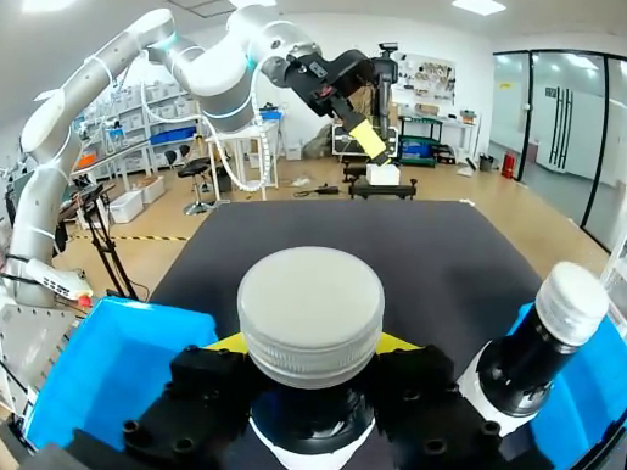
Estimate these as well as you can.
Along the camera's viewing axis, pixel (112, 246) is 1.0 m out.
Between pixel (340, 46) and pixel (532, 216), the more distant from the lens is pixel (340, 46).
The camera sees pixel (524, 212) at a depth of 2.3 m.
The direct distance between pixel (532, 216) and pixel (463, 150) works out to 2.1 m.
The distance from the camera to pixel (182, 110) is 3.5 m.
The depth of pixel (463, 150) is 3.9 m.
